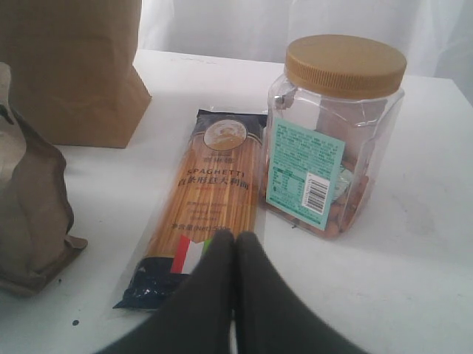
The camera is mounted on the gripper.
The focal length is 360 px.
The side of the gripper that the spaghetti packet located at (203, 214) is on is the left.
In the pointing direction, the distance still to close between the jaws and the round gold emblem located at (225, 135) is twelve inches.
